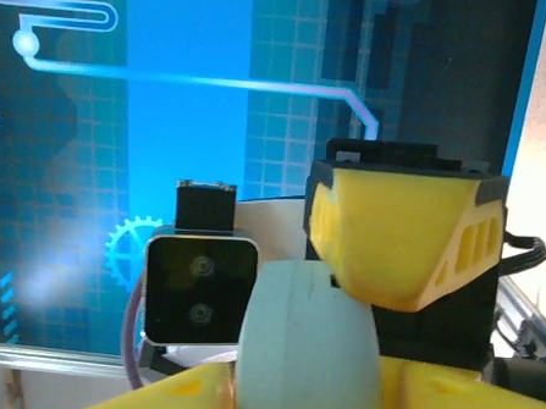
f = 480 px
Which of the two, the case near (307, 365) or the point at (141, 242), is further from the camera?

The point at (141, 242).

